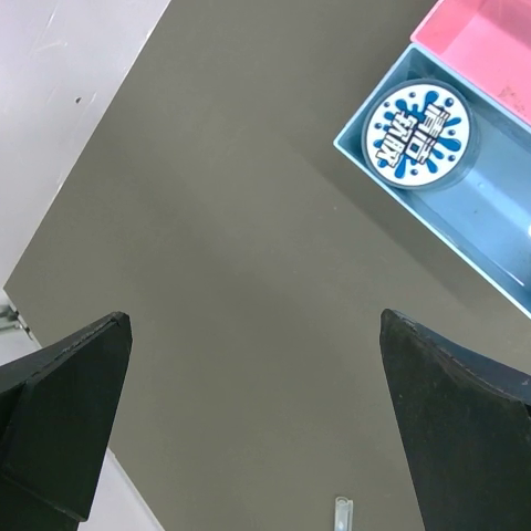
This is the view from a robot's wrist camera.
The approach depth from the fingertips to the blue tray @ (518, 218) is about 5 in.
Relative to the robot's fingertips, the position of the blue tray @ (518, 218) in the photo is higher.
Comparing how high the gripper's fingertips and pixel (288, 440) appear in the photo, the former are higher.
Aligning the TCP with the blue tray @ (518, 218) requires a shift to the right.
